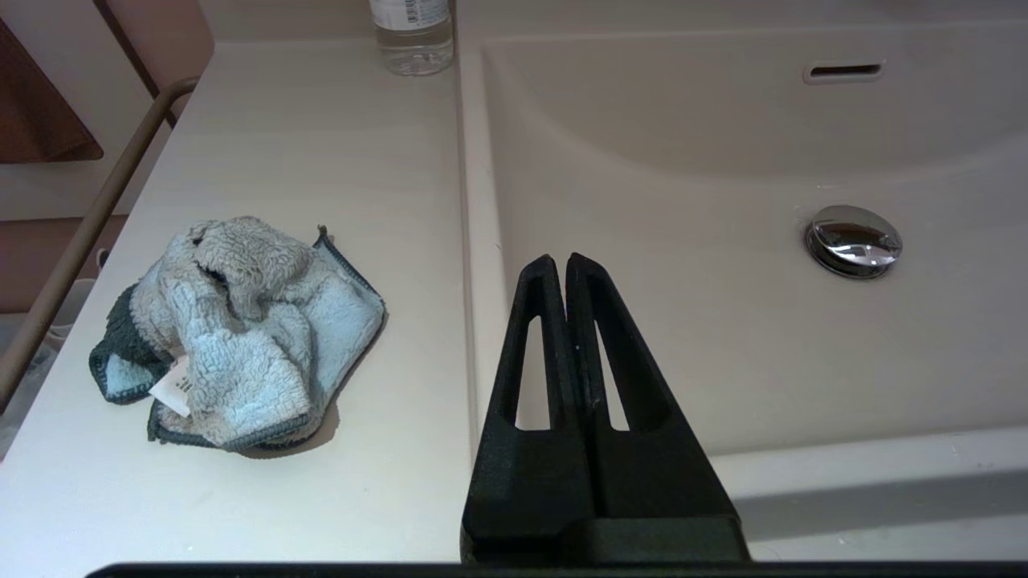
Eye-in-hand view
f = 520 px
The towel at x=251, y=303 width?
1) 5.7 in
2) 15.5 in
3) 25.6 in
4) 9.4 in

1

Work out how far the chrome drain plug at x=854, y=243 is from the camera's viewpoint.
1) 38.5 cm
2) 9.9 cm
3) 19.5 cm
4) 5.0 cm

1

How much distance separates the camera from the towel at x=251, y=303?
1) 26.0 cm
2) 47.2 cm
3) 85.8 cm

1

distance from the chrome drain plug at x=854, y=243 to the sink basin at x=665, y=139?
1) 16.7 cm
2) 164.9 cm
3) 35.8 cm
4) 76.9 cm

1

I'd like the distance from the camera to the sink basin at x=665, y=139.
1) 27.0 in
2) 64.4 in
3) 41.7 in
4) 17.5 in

4

